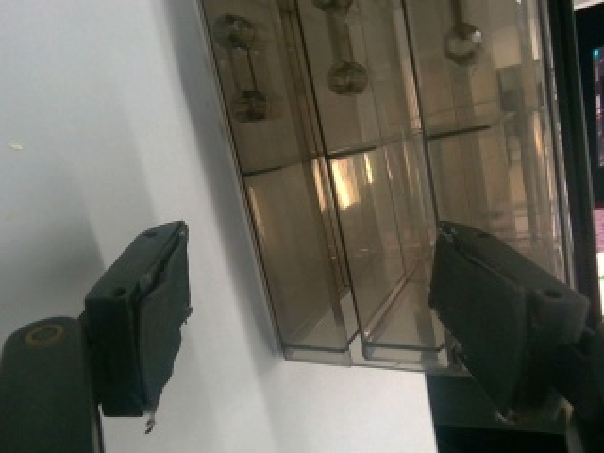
Quick one: depth of the box @ (x=367, y=189) in millimeters?
Answer:
144
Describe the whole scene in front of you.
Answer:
Your two dark gripper fingers are open at the lower left and lower right, above a plain white surface. Between and beyond them are clear, smoky-tinted plastic compartments or drawers standing side by side, with faceted knob-like pieces near the top. A dark edge and part of a brighter background show at the right.
What's the camera depth reading for the surface at (x=325, y=106) in millimeters?
Answer:
140
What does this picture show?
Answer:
It shows your open black gripper fingers in front of a set of transparent, smoky-tinted plastic compartments on a white surface.
I need the actual distance from the box @ (x=367, y=189) to the surface at (x=191, y=401), not the on-screen one. Answer in millimeters.
Answer:
94
Please report the distance between the lens and the surface at (x=42, y=267). Answer in millimeters.
Answer:
98
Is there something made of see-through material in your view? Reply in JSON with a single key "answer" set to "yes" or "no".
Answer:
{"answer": "yes"}
